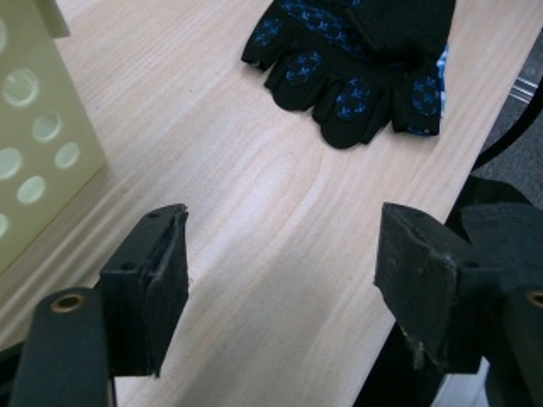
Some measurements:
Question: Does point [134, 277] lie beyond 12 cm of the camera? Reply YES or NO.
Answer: NO.

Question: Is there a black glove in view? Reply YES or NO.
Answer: YES.

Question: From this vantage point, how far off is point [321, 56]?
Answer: 16.2 cm.

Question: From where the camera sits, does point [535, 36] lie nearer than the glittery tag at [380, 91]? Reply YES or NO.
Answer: I'd need a view that shows the glittery tag, and this one doesn't.

